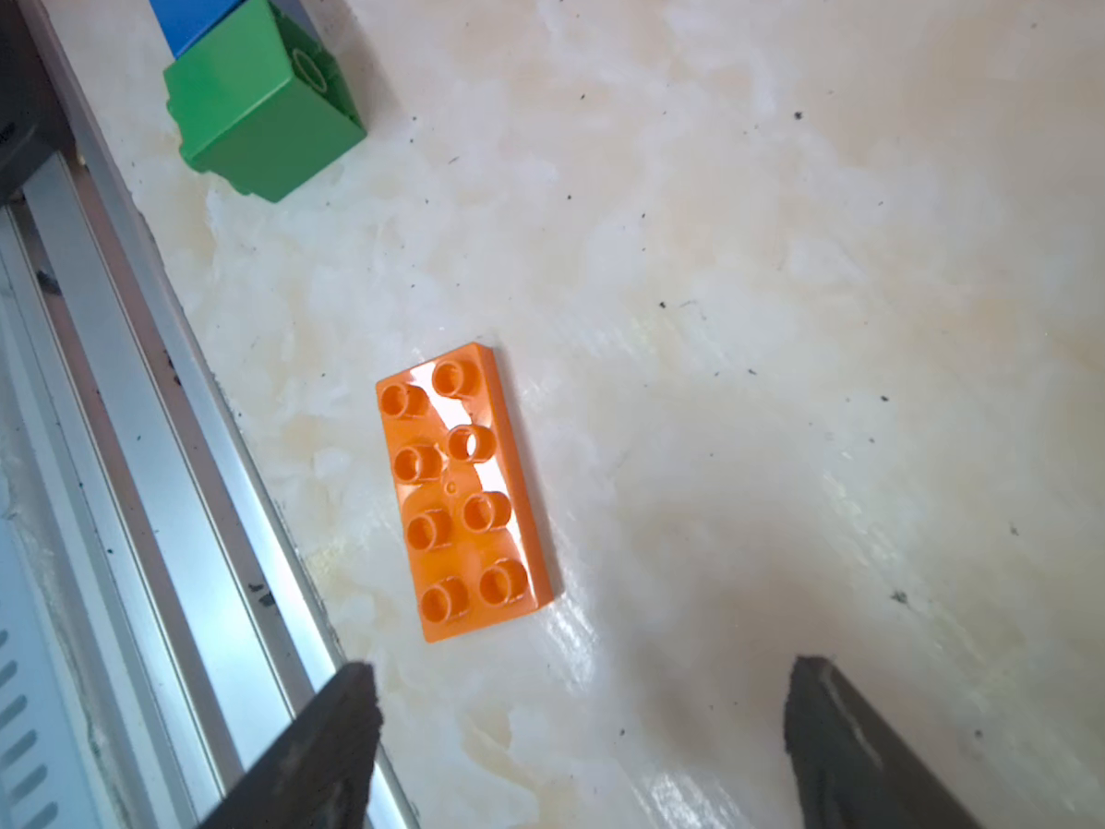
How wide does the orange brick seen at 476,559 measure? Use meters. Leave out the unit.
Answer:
0.033
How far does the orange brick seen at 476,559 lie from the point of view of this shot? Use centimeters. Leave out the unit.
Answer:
15.2
